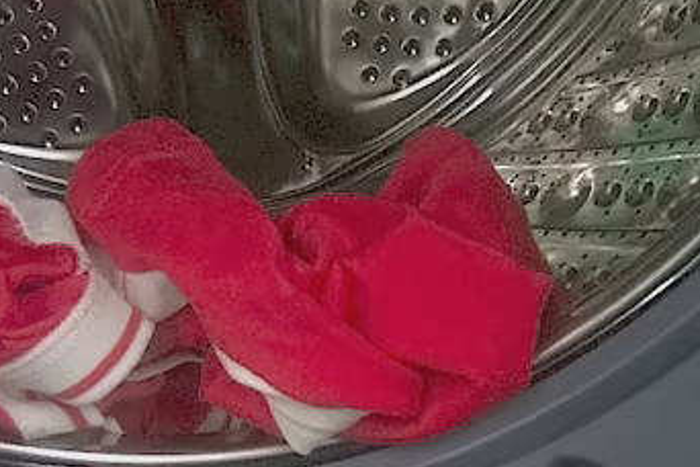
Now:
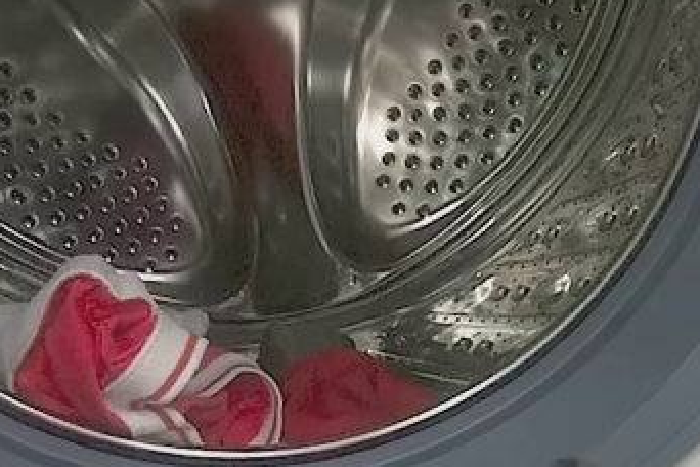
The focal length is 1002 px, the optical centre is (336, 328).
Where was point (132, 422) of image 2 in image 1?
[25, 421]
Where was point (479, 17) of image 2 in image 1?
out of view
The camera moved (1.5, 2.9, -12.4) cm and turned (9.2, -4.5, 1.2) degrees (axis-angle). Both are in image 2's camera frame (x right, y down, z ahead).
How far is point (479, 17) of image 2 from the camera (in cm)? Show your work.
In image 1: out of view, so can't triangulate
Depth ≈ 58.8 cm
